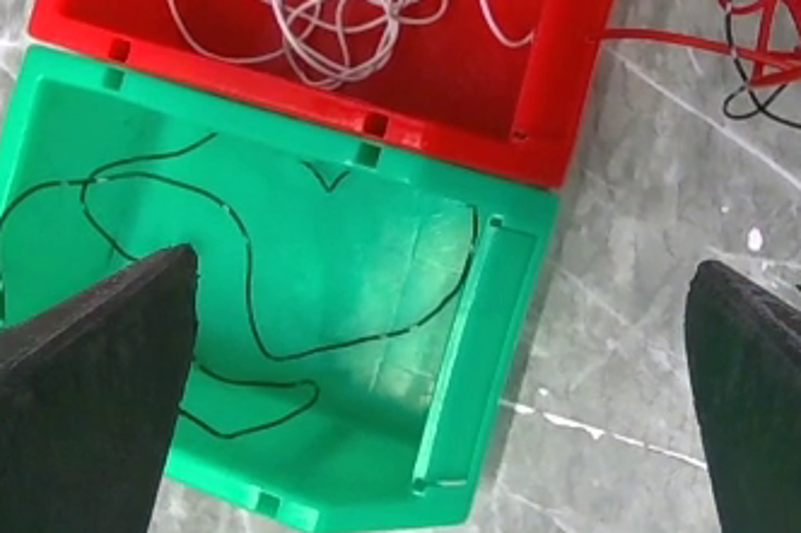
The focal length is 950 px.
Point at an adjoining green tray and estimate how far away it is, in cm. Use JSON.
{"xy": [387, 254], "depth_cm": 36.4}
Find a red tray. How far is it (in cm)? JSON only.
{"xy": [466, 100], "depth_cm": 35.8}
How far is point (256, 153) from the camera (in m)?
0.37
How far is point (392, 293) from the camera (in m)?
0.36
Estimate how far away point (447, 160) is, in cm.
29.3
